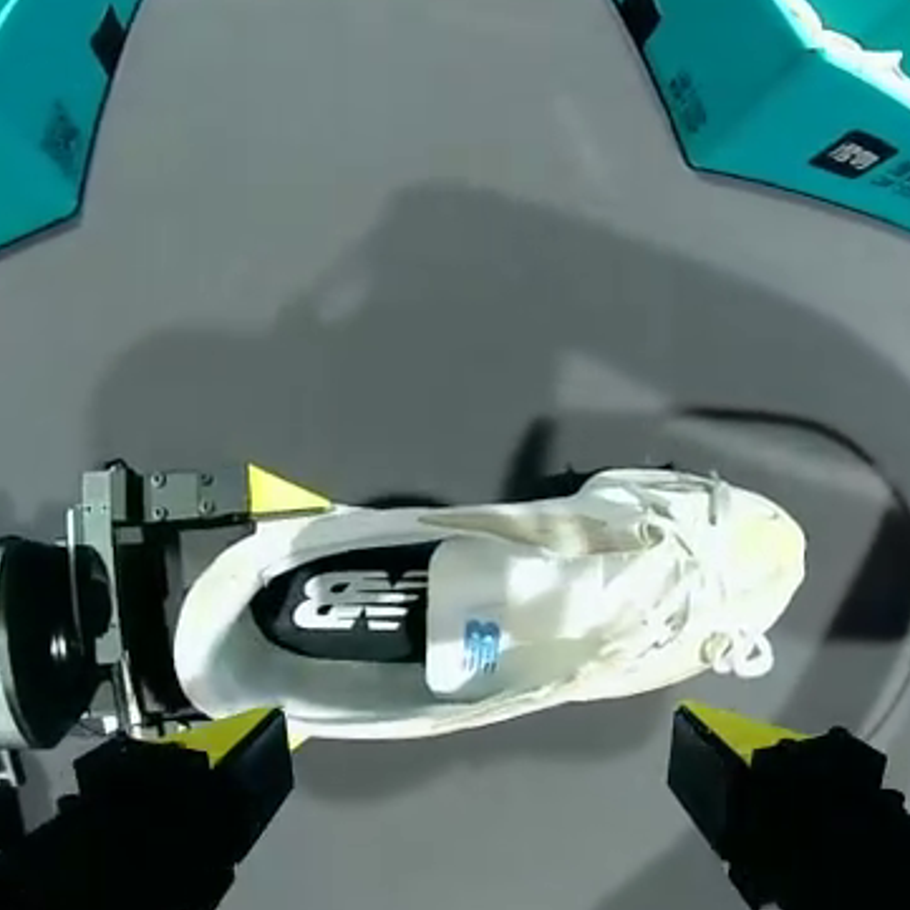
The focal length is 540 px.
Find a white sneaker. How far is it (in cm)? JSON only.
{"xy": [386, 623], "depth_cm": 22.2}
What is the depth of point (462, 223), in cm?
26.1
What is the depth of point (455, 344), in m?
0.26
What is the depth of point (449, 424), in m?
0.26
